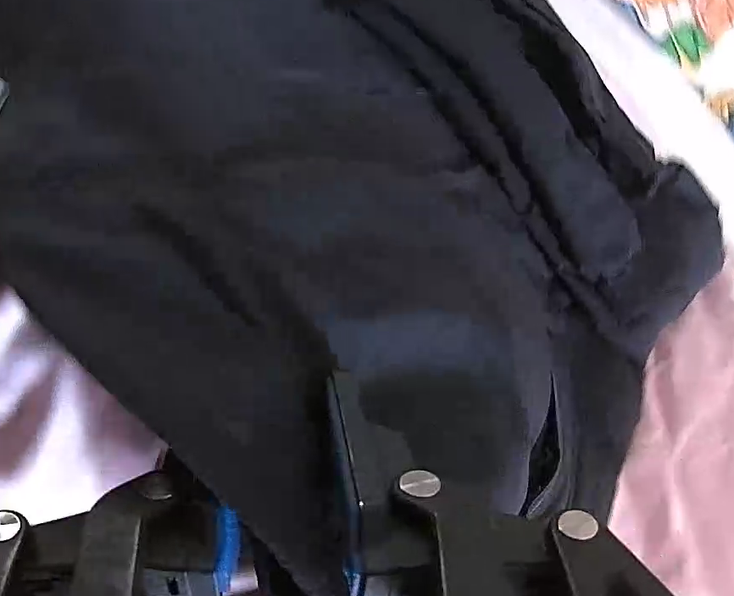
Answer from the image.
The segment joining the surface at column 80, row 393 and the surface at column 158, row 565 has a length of 0.056 meters.
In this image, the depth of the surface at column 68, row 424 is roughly 0.102 meters.
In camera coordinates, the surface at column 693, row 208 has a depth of 0.369 meters.
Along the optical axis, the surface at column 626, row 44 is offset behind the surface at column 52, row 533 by 0.527 meters.
